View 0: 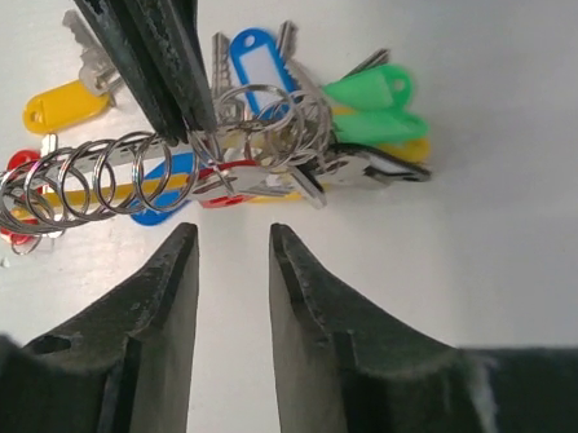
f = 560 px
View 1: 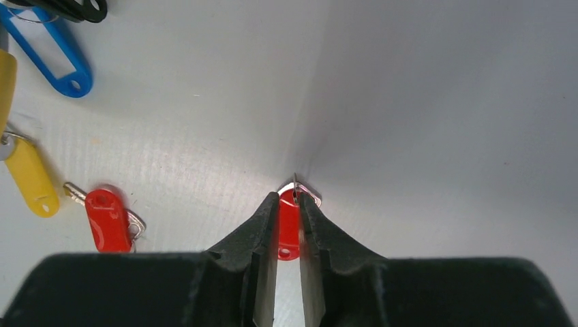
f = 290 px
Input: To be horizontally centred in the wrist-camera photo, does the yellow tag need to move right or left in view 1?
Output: right
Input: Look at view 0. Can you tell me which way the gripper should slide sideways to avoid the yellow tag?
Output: right
